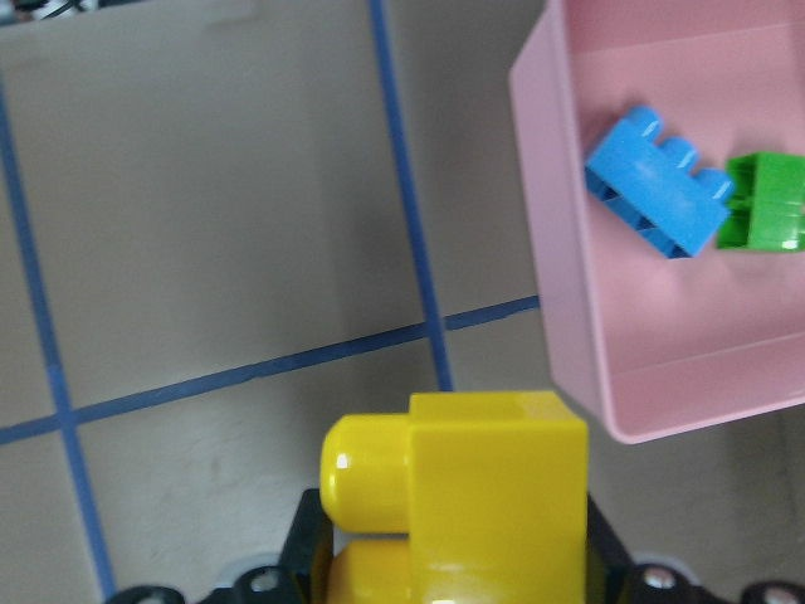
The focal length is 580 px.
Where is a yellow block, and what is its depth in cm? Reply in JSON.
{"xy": [484, 490], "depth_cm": 12.6}
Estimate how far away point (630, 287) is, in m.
0.406
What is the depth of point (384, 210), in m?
0.389
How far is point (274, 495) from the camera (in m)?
0.389
